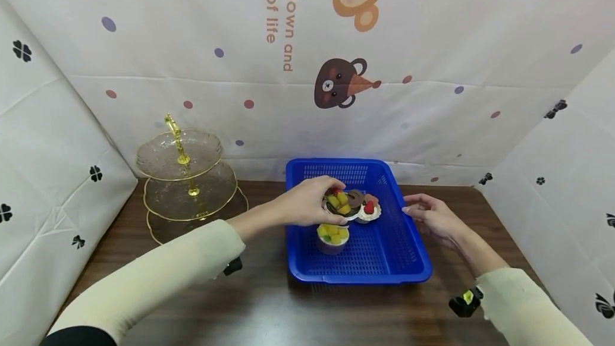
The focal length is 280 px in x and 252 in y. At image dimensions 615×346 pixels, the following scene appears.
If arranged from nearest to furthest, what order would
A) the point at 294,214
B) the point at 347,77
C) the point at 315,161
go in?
the point at 294,214 < the point at 347,77 < the point at 315,161

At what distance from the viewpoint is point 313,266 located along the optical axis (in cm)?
61.4

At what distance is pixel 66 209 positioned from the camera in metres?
0.491

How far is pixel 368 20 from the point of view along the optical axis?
0.417 m

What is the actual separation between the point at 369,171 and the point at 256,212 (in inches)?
16.39

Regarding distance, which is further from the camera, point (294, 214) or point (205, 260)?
point (294, 214)

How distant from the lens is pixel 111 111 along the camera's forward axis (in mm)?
529

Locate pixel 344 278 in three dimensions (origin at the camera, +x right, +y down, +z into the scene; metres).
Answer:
(0.066, 0.211, 0.506)

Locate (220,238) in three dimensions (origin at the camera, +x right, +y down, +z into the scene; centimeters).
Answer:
(-11.8, 9.9, 36.8)

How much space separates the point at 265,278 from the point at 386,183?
1.246ft

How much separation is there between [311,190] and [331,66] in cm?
24.4

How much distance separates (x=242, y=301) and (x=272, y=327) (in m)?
0.081

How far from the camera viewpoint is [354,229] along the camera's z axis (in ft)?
2.263

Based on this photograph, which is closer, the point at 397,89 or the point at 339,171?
the point at 397,89

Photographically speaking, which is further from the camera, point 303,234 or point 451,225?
point 303,234

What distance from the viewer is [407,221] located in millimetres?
611

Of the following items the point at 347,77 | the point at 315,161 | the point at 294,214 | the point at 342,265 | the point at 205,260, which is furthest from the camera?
the point at 315,161

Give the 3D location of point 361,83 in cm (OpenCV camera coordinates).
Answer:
(10.0, -18.7, 51.9)

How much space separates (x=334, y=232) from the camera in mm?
601

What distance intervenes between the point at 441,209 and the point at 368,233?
7.38 inches

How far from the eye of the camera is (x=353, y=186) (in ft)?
2.521

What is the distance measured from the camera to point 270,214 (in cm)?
42.3

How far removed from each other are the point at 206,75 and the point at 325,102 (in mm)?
232
